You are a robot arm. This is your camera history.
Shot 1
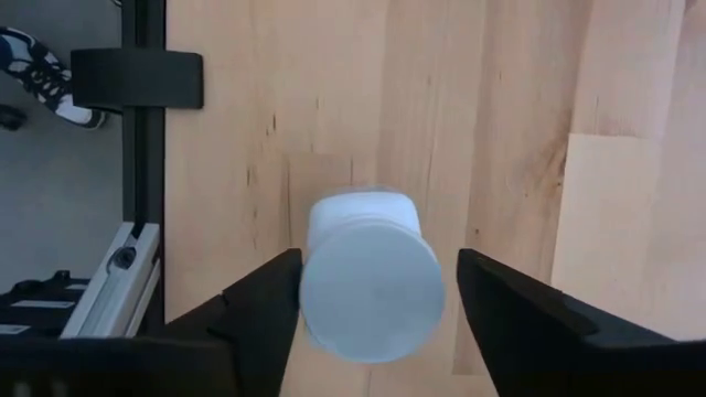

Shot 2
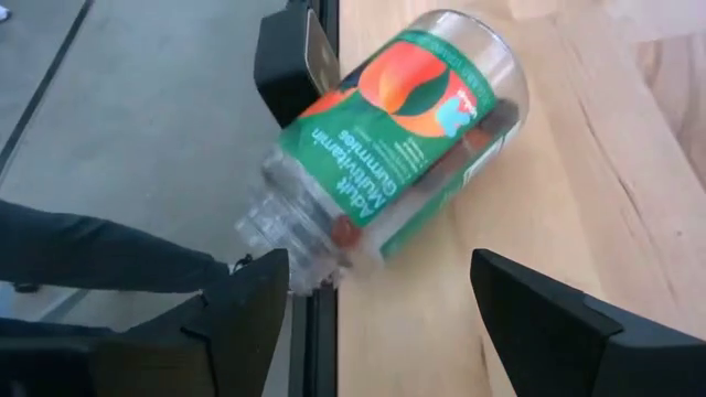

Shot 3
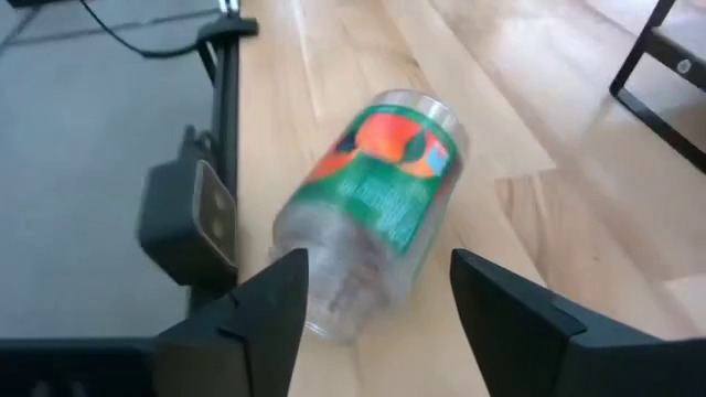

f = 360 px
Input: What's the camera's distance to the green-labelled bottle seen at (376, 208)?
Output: approximately 0.137 m
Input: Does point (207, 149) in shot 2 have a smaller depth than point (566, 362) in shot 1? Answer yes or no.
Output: no
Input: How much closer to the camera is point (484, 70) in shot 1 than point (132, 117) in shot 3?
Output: 1.458 m
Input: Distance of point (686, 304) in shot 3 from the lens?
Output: approximately 0.160 m
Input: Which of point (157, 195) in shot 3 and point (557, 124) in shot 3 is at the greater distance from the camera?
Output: point (557, 124) in shot 3
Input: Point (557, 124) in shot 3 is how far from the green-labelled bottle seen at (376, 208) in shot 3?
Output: approximately 0.176 m
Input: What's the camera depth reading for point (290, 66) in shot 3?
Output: approximately 0.314 m
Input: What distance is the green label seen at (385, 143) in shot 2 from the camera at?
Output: approximately 0.112 m
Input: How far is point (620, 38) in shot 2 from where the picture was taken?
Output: approximately 0.182 m
